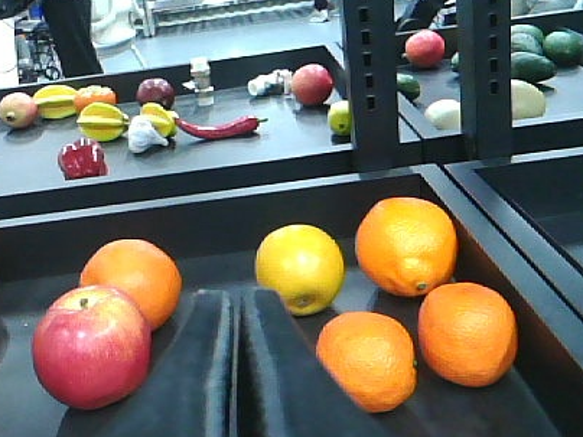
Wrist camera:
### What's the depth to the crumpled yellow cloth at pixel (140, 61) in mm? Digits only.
Not in frame

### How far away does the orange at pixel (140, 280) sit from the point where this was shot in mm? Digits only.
654

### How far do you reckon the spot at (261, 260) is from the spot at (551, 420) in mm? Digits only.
276

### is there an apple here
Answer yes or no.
Yes

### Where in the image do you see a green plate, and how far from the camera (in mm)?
No green plate visible

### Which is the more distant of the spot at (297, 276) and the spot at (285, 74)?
spot at (285, 74)

